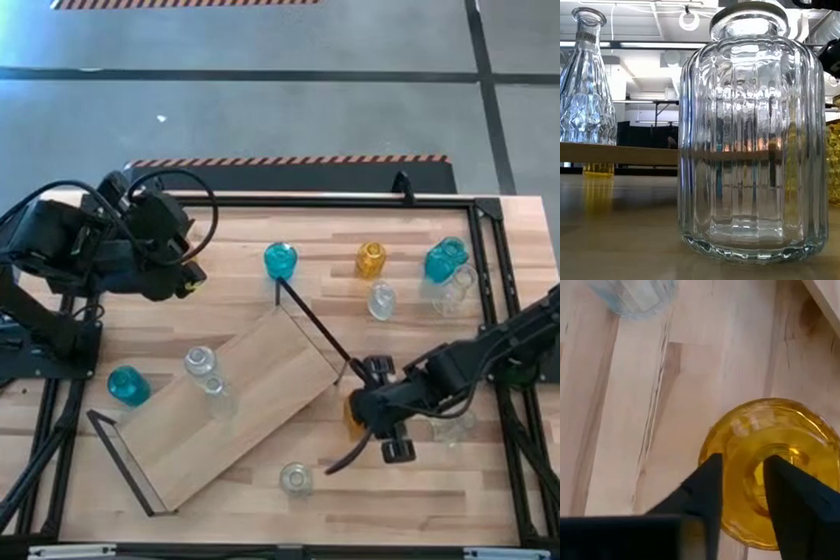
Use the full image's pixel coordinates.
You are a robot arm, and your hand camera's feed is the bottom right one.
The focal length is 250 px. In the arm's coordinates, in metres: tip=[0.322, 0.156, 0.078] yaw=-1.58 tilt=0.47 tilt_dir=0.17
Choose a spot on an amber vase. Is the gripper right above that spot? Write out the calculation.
Amber vase: pixel (786, 428)
Where the gripper would land: (747, 463)
Error right in the image ≈ 0.016 m
Error up in the image ≈ 0.014 m
Image right, in the arm's axes = (cos(yaw), sin(yaw)) = (cos(-1.58), sin(-1.58)) = (-0.009, -1.000)
Image up, in the arm's axes = (-sin(yaw), cos(yaw)) = (1.000, -0.009)
Move = error right * image right + error up * image up = 0.016 * (-0.009, -1.000) + 0.014 * (1.000, -0.009) = (0.014, -0.016) m
New position = tip + move = (0.322, 0.156) + (0.014, -0.016) = (0.336, 0.140) m
Distance to move = sqrt(0.014^2 + (-0.016)^2) = 0.021 m
Lined up (within 0.02 m)? 0.021 >= 0.02, so no
